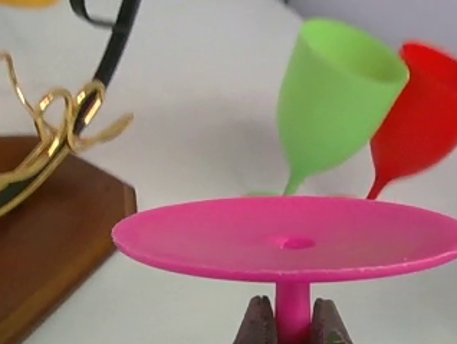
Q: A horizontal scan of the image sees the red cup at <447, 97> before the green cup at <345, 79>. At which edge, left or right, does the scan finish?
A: left
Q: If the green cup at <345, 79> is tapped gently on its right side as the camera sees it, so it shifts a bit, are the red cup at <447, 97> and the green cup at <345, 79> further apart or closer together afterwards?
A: further apart
